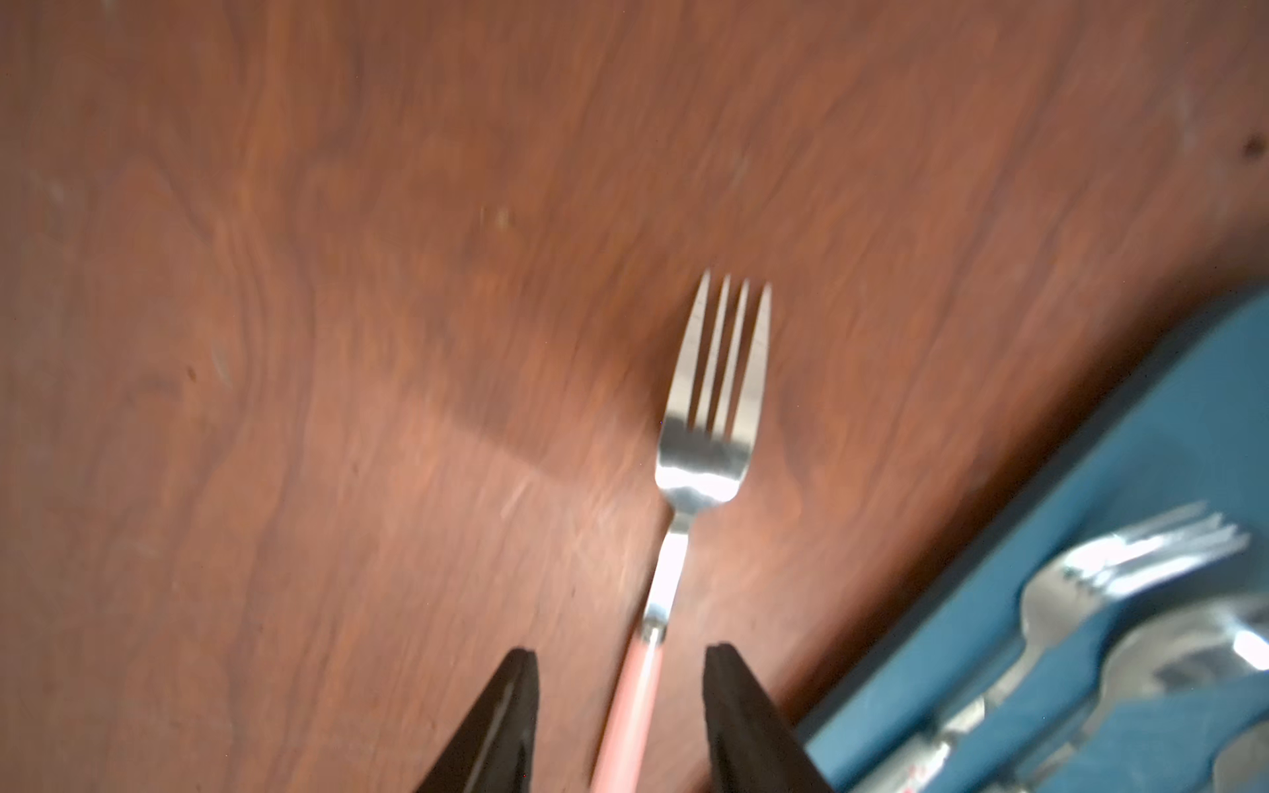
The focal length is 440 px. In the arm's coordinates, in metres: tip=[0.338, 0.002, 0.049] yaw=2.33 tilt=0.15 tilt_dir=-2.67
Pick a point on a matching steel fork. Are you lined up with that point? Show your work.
Matching steel fork: pixel (702, 455)
Spot straight below the gripper: (623, 545)
Error right in the image ≈ 0.020 m
Error up in the image ≈ 0.030 m
Image right, in the arm's axes = (cos(yaw), sin(yaw)) = (cos(2.33), sin(2.33)) = (-0.688, 0.725)
Image up, in the arm's axes = (-sin(yaw), cos(yaw)) = (-0.725, -0.688)
Move = error right * image right + error up * image up = 0.020 * (-0.688, 0.725) + 0.030 * (-0.725, -0.688) = (-0.036, -0.006) m
Target = tip + move = (0.338, 0.002) + (-0.036, -0.006) = (0.302, -0.004) m
Length of the move = sqrt((-0.036)^2 + (-0.006)^2) = 0.036 m
Lined up (within 0.02 m)? 0.036 >= 0.02, so no
